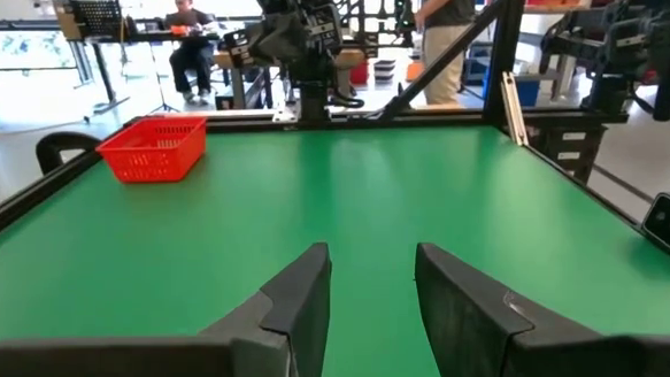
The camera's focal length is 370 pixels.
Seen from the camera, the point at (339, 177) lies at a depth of 0.543 m.
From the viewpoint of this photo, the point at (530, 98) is 3.743 m away.
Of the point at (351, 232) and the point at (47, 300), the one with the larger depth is the point at (351, 232).
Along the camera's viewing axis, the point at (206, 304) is 0.296 m out.
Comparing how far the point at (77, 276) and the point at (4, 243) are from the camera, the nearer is the point at (77, 276).
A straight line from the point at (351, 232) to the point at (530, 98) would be 3.985 m long.
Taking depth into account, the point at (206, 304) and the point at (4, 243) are 0.254 m apart.
